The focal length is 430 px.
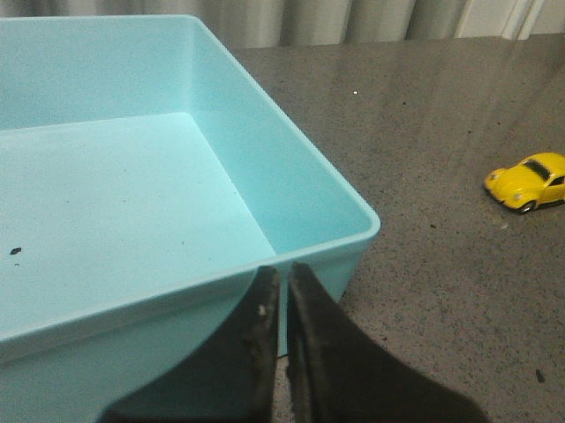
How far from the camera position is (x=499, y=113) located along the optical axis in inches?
23.99

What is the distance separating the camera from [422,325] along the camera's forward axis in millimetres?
303

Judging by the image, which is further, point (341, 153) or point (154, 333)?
point (341, 153)

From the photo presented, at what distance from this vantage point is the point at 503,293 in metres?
0.34

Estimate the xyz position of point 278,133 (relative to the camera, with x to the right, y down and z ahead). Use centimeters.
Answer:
(-0.3, -4.0, 28.6)

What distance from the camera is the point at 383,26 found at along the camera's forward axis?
741 millimetres

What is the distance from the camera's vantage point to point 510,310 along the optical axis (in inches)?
12.84

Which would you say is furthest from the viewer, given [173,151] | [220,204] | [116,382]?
[173,151]

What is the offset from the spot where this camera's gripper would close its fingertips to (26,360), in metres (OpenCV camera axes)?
(-0.092, 0.027, 0.043)

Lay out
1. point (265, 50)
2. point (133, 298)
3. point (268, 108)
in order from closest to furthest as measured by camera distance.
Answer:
point (133, 298), point (268, 108), point (265, 50)

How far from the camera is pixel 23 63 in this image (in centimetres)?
36.1

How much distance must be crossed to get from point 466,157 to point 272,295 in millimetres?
464

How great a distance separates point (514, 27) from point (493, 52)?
0.06 m

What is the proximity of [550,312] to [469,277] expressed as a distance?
6.1cm

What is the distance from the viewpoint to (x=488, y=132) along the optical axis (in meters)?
0.56

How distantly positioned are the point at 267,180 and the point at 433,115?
34.8 cm

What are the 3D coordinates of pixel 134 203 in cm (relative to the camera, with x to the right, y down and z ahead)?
(-11.6, 0.7, 34.2)

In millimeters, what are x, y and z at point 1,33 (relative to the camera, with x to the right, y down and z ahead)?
(-219, -125, 341)

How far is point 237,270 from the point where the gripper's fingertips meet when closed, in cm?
6.7

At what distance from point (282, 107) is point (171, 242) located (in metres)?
0.27

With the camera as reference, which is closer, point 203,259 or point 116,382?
point 116,382

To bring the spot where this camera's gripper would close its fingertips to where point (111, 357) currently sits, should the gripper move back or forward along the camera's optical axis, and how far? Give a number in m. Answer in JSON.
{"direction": "forward", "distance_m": 0.065}

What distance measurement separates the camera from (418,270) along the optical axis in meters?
0.34

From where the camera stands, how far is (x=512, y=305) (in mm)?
331

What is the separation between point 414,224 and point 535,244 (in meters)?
0.11

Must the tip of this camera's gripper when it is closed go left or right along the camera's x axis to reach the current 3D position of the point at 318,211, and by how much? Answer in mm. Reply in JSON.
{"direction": "right", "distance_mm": 21}
